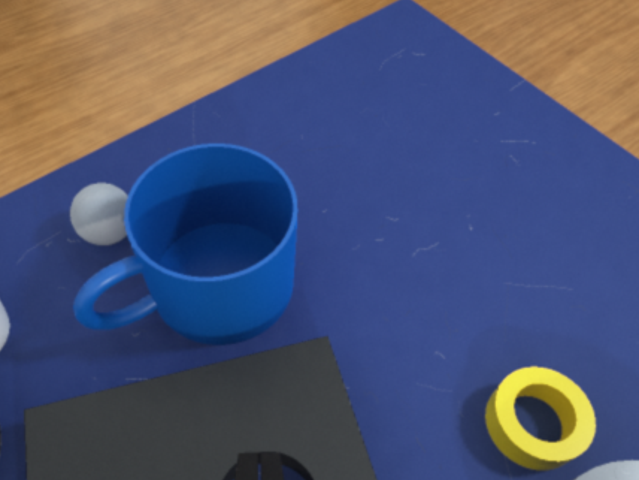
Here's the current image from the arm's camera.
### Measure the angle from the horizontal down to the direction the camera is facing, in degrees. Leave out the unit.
55

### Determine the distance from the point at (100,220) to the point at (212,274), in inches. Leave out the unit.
3

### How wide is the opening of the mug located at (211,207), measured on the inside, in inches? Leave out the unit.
3

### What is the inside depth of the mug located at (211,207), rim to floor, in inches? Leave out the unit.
3

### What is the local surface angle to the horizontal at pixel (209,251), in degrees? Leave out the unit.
0

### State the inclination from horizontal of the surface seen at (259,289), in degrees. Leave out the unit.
89

